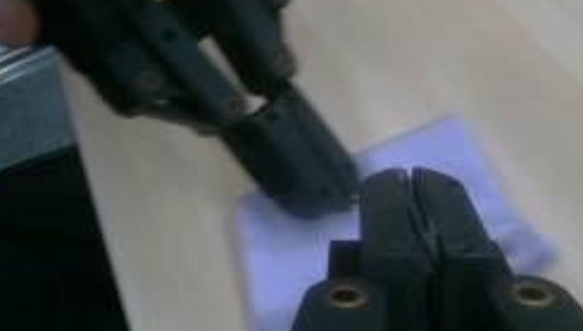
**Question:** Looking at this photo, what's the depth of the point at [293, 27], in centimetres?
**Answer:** It's about 23.9 cm away.

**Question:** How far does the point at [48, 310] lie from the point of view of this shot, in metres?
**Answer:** That's 0.292 m.

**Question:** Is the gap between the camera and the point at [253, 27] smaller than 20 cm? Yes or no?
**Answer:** Yes.

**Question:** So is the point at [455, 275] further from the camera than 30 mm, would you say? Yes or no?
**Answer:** Yes.

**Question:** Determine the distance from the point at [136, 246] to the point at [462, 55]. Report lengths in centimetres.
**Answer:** Straight line: 14.9 cm.

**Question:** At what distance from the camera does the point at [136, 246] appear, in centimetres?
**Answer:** 19.3 cm.

